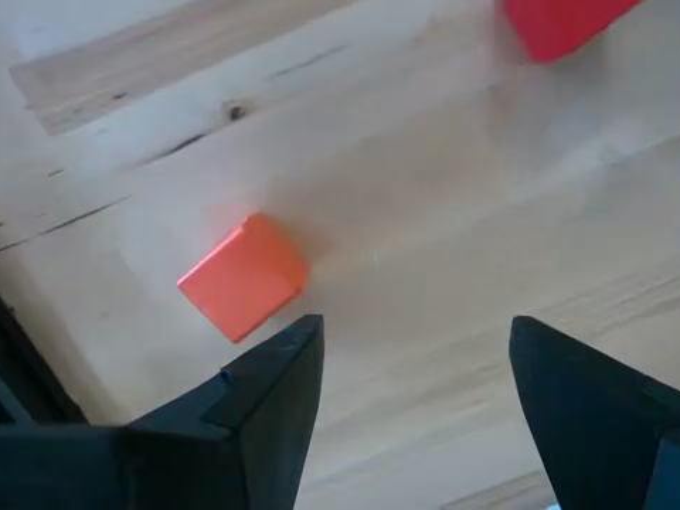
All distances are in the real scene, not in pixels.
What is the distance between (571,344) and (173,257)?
0.15 metres

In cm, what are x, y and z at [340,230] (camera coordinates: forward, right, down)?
(17.6, 0.1, -0.9)

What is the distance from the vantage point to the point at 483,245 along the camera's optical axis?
17.5 cm

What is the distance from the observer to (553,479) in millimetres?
83

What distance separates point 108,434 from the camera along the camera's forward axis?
0.120 feet

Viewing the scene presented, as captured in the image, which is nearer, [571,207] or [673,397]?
[673,397]

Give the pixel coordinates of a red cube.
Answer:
[565,21]

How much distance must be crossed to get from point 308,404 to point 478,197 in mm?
112

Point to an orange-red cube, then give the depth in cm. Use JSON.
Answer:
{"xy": [242, 276], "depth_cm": 15.1}

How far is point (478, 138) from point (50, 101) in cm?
15.1

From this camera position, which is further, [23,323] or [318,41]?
[23,323]

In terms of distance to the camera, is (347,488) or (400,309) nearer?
(400,309)

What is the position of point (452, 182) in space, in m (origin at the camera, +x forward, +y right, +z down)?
(0.169, 0.043, -0.027)

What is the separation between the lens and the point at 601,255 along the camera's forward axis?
0.571 feet

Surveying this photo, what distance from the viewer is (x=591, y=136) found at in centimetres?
16.3

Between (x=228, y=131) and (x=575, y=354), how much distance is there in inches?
5.36

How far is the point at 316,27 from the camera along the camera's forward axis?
0.16 metres

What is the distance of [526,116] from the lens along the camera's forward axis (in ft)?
0.53

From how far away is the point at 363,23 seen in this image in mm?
157
